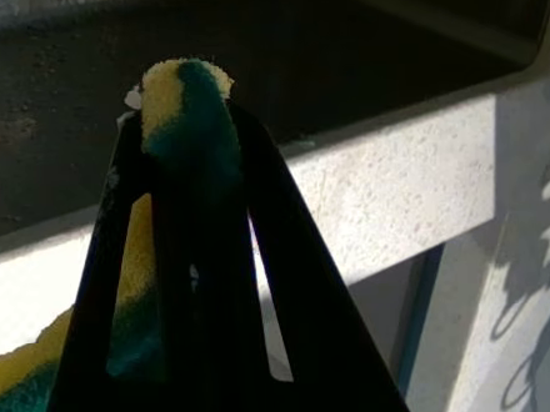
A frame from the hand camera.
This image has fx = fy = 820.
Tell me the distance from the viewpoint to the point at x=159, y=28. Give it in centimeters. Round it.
About 54 cm
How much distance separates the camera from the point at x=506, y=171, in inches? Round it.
About 24 in
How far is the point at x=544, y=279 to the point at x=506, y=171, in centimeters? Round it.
About 16 cm
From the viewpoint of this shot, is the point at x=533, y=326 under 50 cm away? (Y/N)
N
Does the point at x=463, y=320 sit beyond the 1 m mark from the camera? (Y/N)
N
